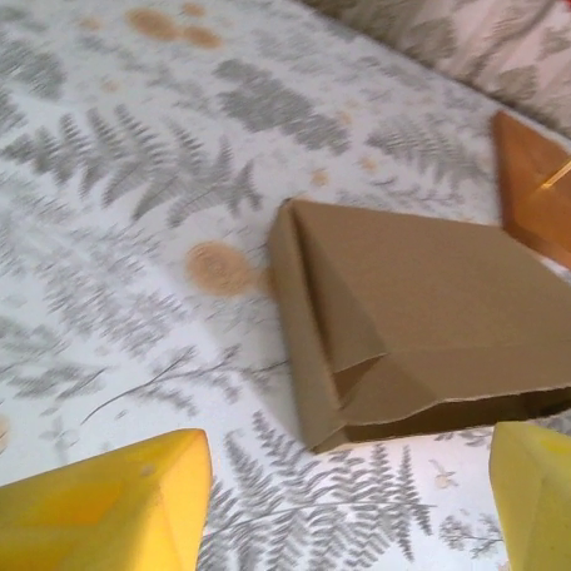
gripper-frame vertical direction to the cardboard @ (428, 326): down
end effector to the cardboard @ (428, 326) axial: 13.2cm
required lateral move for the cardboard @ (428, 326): right
